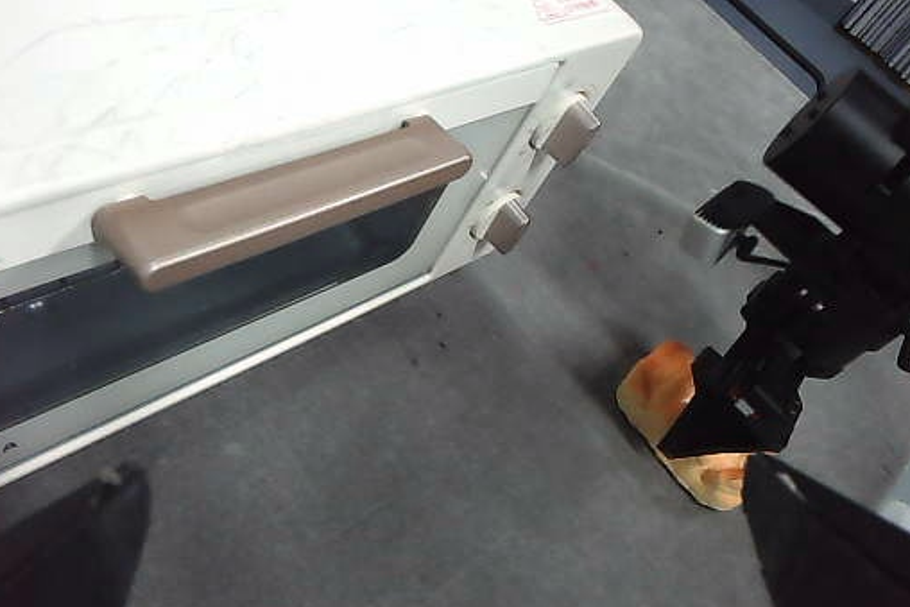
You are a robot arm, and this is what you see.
Along the hand's own axes, what displacement gets it to the handle?
53 mm to the left, 6 mm up, 144 mm forward
sideways offset the bread vs gripper
125 mm to the right
Is the fingertip distance to the oven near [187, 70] shorter than 400 mm? Reply YES or NO.
YES
remaining fingertip advance to the bread?
approximately 340 mm
